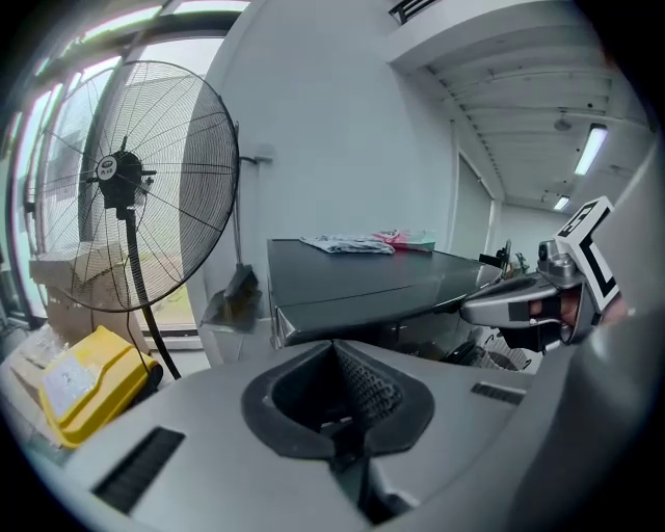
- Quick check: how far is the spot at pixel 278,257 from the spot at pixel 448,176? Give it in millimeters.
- 2242 mm
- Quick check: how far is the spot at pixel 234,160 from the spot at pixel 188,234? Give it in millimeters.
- 380 mm
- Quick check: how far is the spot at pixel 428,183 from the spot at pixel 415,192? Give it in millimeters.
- 292 mm
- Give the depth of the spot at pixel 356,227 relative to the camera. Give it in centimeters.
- 101.9 cm
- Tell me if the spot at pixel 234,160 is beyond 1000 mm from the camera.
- No
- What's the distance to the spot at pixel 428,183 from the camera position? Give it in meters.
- 1.332 m
